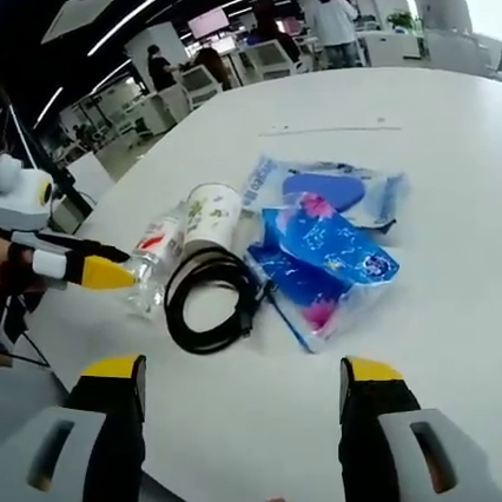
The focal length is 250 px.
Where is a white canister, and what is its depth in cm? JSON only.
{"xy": [213, 204], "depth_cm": 27.5}
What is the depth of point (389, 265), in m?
0.181
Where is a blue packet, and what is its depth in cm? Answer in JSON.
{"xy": [327, 269], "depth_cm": 18.7}
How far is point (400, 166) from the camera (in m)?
0.283
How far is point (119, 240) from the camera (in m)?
0.433
